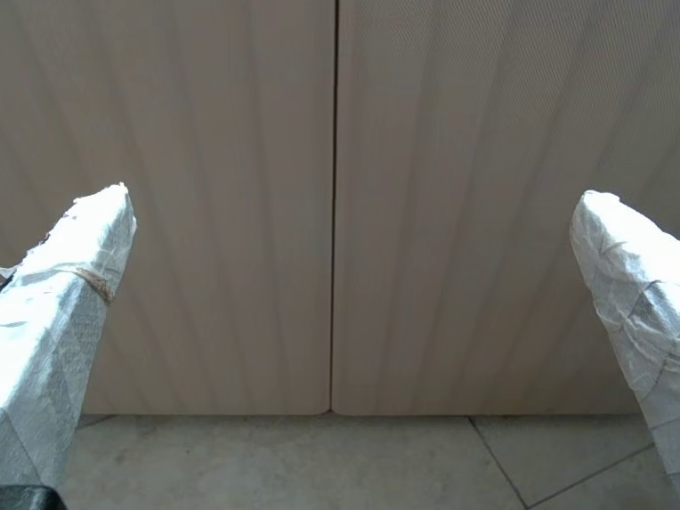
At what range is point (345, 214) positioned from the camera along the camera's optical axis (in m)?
0.47

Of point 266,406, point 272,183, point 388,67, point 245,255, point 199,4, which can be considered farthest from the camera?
point 266,406

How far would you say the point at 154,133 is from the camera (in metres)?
0.40

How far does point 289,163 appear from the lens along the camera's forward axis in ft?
1.40

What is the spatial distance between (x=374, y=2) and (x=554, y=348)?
18.20 inches

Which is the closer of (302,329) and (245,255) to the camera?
(245,255)

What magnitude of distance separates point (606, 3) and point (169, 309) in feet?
1.48

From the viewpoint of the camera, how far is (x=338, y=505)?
764mm

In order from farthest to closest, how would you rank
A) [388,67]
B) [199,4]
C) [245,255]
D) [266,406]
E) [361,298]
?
[266,406], [361,298], [245,255], [388,67], [199,4]

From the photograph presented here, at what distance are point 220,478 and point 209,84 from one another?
0.58 metres

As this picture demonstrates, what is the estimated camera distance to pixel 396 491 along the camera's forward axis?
2.552ft

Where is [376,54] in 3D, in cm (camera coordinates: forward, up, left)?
(35.9, 12.4, -2.2)

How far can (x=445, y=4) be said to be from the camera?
13.19 inches

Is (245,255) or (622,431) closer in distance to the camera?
(245,255)

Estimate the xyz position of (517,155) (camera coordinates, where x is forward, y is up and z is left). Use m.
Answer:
(0.428, 0.073, -0.128)

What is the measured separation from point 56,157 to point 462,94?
0.961ft

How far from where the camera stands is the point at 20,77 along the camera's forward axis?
0.36m

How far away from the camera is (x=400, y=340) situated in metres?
0.64

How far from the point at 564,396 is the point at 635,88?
0.48 meters

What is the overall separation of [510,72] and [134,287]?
381 mm

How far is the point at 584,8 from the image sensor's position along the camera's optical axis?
0.34m

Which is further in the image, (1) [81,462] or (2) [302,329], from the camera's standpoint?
(1) [81,462]

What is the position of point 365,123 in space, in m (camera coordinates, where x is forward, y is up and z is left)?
(0.400, 0.091, -0.017)
